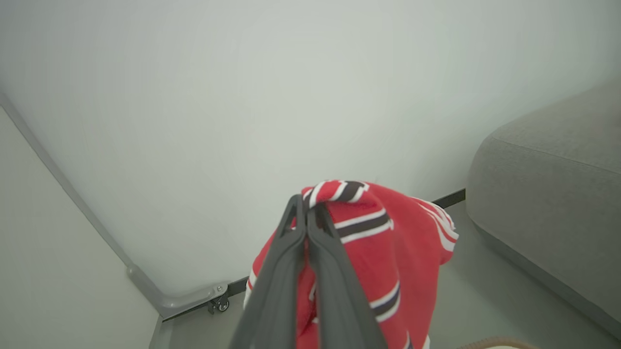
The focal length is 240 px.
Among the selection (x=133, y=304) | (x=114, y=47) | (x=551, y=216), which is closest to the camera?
(x=551, y=216)

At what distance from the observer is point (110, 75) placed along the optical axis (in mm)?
521

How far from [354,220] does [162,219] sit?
731 millimetres

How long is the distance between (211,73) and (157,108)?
15.9 cm

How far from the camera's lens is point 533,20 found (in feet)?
2.139

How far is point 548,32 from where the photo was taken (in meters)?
0.674

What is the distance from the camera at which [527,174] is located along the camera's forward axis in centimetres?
44.4

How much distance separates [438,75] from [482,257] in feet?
1.764

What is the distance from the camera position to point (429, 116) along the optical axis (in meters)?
0.717

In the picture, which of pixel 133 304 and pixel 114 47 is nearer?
pixel 114 47

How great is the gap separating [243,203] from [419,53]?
653 mm

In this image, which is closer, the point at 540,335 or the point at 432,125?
the point at 540,335

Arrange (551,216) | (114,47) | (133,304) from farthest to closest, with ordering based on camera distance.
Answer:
(133,304), (114,47), (551,216)

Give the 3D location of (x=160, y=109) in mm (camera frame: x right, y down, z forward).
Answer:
(-368, -187, 569)

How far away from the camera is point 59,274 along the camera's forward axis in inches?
18.55

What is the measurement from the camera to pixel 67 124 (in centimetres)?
53.9

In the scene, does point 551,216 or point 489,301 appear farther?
point 489,301

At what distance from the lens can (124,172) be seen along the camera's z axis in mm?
605

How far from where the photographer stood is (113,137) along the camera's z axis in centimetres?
57.1

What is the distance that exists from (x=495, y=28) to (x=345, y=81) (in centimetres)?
46.9

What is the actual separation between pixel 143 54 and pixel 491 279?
3.324 ft

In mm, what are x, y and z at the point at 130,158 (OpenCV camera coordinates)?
(-464, -70, 596)

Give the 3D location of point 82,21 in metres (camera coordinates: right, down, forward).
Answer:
(-0.488, -0.352, 0.469)
